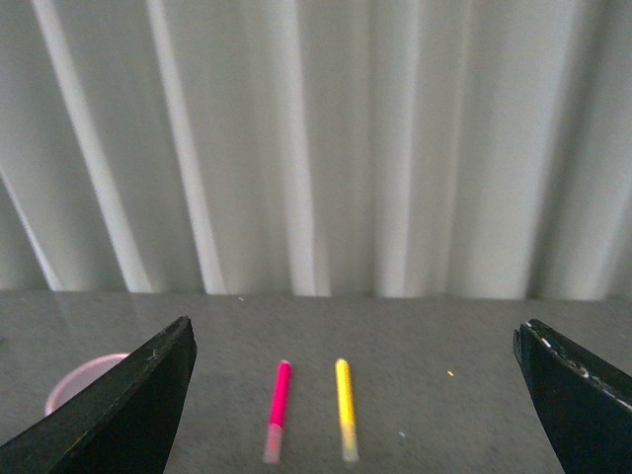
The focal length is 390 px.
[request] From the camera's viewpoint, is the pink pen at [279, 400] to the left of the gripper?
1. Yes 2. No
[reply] 1
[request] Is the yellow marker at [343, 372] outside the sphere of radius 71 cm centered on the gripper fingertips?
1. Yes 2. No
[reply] 2
